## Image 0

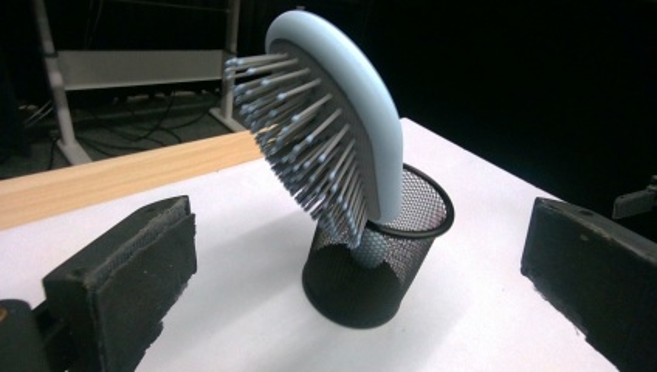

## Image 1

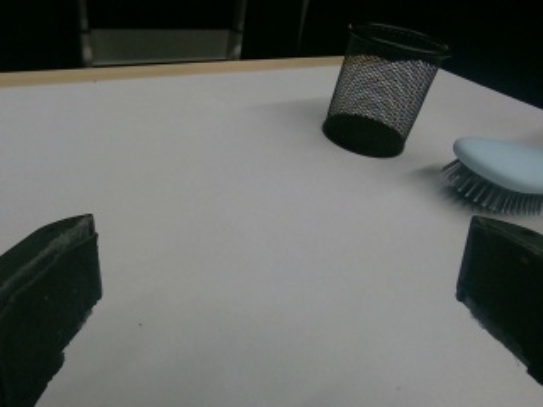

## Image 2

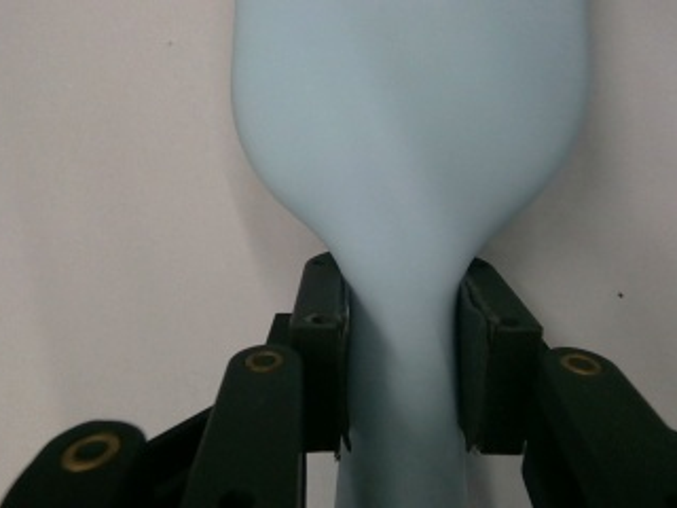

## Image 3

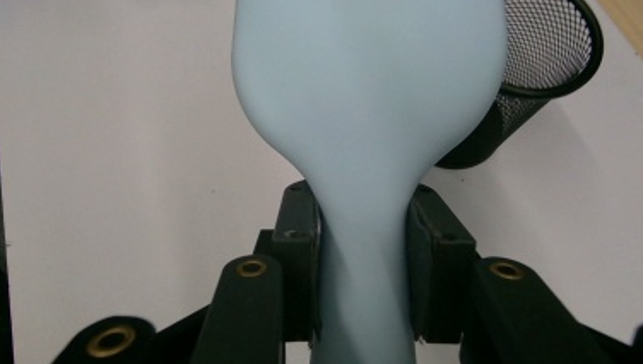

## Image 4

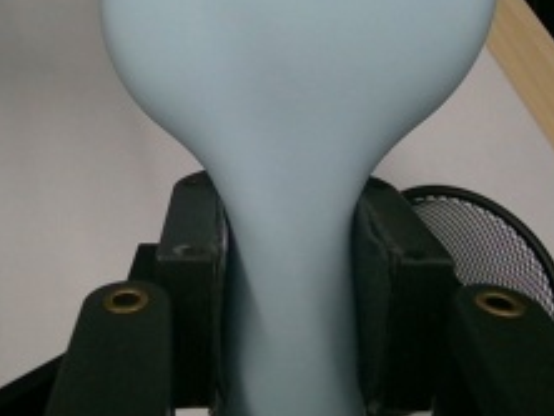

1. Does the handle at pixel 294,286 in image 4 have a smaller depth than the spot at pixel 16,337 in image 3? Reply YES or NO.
YES
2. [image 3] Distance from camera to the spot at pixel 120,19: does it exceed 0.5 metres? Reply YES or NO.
NO
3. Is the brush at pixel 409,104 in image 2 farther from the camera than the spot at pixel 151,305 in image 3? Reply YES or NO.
NO
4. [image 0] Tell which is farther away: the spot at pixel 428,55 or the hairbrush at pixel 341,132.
the spot at pixel 428,55
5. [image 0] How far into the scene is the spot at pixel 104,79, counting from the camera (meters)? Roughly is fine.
1.4 metres
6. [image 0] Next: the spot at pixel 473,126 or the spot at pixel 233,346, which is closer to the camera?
the spot at pixel 233,346
